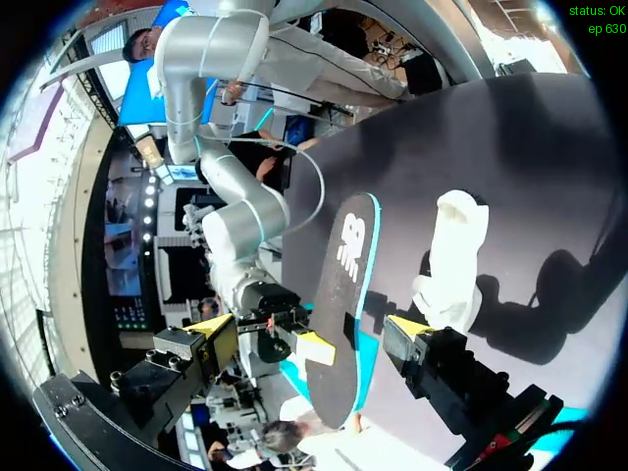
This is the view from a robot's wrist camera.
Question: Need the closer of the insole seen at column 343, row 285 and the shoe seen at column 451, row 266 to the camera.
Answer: The insole.

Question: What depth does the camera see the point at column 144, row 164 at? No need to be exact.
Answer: 438 cm.

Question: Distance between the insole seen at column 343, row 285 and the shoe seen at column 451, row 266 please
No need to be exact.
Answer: 23 cm.

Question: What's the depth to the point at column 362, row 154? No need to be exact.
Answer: 57 cm.

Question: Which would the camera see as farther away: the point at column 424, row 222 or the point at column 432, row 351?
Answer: The point at column 424, row 222.

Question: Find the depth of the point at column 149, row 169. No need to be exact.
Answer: 452 cm.

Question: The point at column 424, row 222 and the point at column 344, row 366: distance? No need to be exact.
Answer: 37 cm.

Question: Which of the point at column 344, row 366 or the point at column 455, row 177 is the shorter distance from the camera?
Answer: The point at column 344, row 366.

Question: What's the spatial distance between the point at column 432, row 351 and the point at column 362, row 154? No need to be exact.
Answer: 60 cm.

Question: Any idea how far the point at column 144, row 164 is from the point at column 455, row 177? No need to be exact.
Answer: 700 cm.

